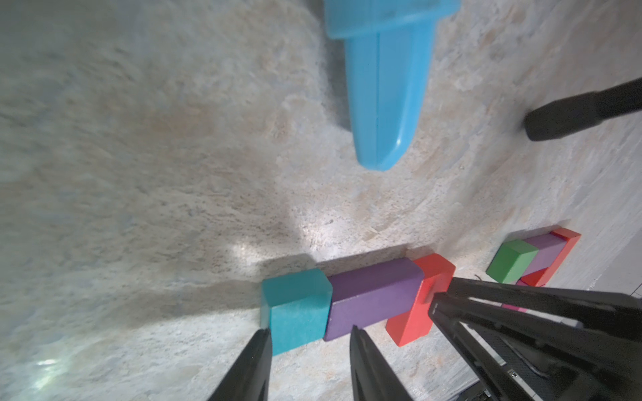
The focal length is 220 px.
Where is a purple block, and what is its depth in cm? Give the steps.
Position in the image: (373, 291)
Opposite edges: (359, 268), (379, 321)
Size in pixels = sqrt((379 - 359)^2 + (321 - 268)^2) = 57 px
Physical size ≈ 3.0 cm
Distance = focal length * physical size / size in pixels = 220 * 3.0 / 57 = 11.6 cm
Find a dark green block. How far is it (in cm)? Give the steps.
Position in the image: (516, 254)
Opposite edges: (497, 251), (525, 270)
Size in pixels = sqrt((525 - 497)^2 + (270 - 251)^2) = 34 px
Physical size ≈ 3.0 cm
Distance = focal length * physical size / size in pixels = 220 * 3.0 / 34 = 19.4 cm
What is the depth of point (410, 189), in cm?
11.1
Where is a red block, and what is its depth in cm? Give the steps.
Position in the image: (409, 326)
Opposite edges: (399, 346), (439, 255)
Size in pixels = sqrt((439 - 399)^2 + (346 - 255)^2) = 99 px
Physical size ≈ 6.5 cm
Distance = focal length * physical size / size in pixels = 220 * 6.5 / 99 = 14.4 cm
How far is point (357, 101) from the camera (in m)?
0.062
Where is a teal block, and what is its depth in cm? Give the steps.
Position in the image: (297, 294)
Opposite edges: (289, 274), (304, 344)
Size in pixels = sqrt((304 - 289)^2 + (344 - 274)^2) = 72 px
Physical size ≈ 3.2 cm
Distance = focal length * physical size / size in pixels = 220 * 3.2 / 72 = 9.8 cm
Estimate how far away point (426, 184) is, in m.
0.114
